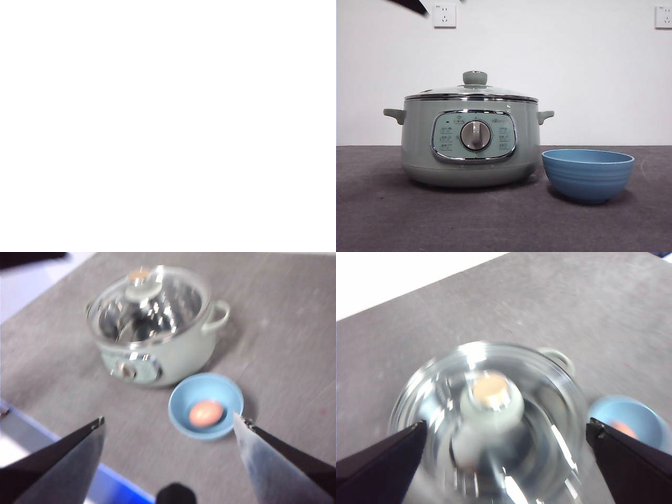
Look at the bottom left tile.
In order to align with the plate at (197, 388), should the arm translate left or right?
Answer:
Right
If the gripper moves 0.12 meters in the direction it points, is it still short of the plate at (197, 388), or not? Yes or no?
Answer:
Yes
